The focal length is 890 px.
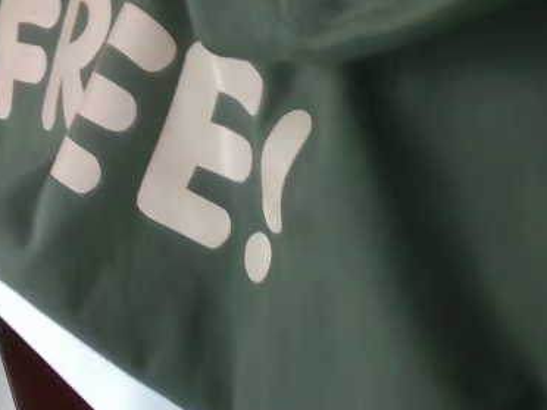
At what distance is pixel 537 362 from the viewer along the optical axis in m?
0.22

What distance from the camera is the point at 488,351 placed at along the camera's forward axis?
0.720ft

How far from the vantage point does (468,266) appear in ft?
0.74

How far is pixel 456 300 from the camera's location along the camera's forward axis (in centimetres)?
22.4

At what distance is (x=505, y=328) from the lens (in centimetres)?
21.9

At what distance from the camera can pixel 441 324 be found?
223 mm

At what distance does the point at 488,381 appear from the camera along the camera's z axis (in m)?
0.22

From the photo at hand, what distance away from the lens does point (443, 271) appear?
8.89 inches

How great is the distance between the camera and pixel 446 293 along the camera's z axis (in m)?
0.22
